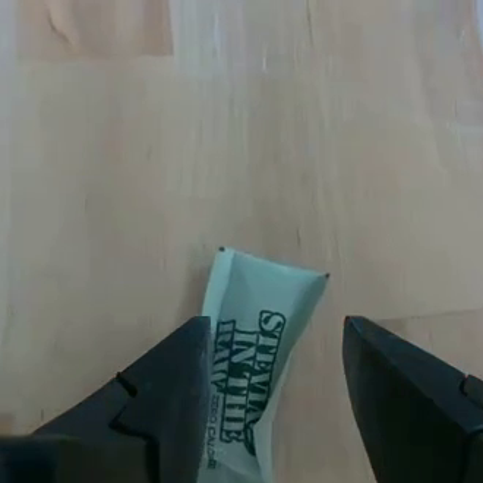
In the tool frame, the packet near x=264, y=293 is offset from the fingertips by 0.2 in to the left, 0.3 in up and 0.4 in forward.
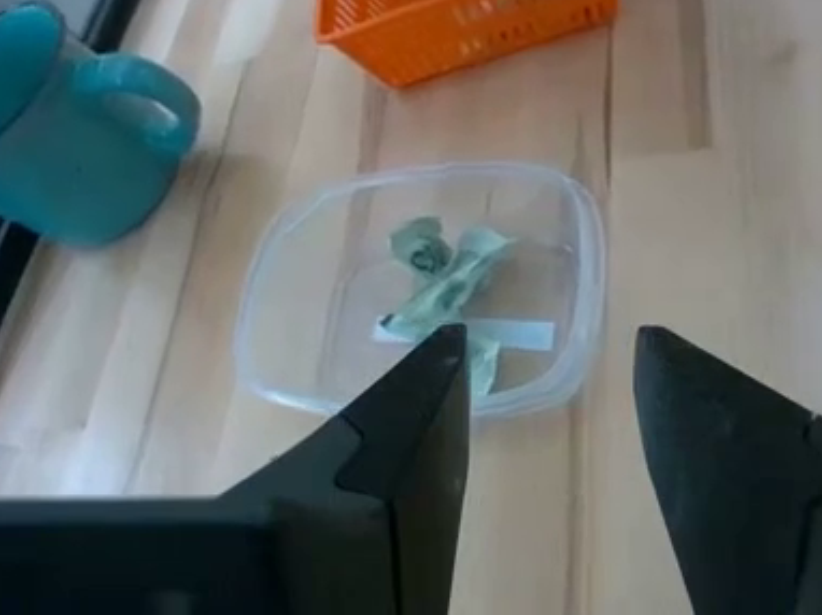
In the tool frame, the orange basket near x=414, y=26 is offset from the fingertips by 1.8 in to the left, 1.4 in up and 9.6 in forward.
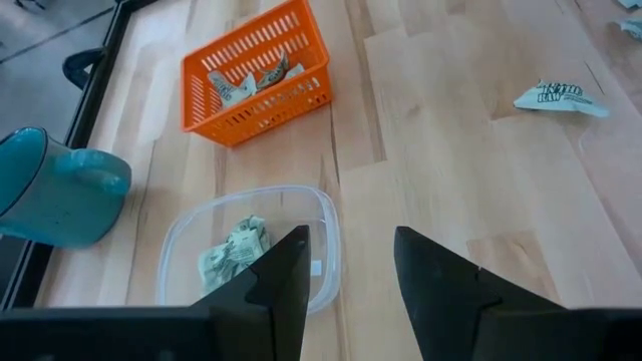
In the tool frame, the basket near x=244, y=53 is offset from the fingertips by 3.9 in to the left, 2.7 in up and 11.5 in forward.
